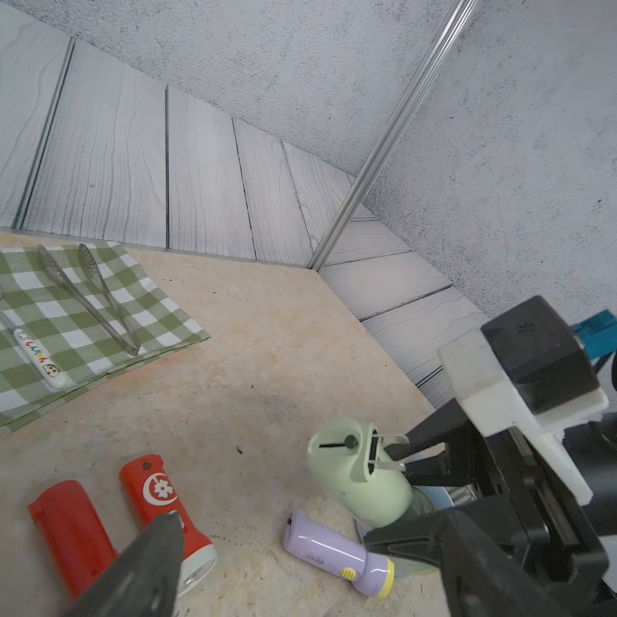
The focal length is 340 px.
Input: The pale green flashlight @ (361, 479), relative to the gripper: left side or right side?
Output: right
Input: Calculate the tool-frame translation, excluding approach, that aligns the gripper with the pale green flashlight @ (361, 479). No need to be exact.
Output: right: 3 cm, down: 6 cm
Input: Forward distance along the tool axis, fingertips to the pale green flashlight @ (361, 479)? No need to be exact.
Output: about 7 cm
